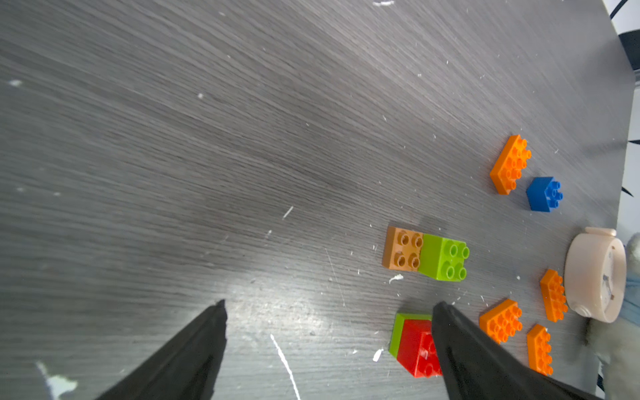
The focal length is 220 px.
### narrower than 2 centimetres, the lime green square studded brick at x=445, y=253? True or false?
false

